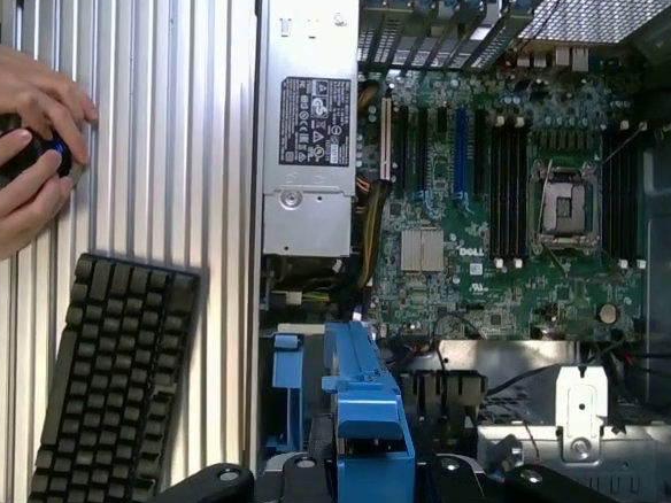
point 429,169 camera distance: 480 mm
point 392,129 observed depth: 476 mm
point 392,129–point 411,71 distance: 68 mm
range to point 27,171: 424 mm
distance point 135,179 to point 429,169: 313 mm
point 46,501 distance from viewpoint: 441 mm
depth to point 411,71: 484 mm
point 36,33 distance from lens: 479 mm
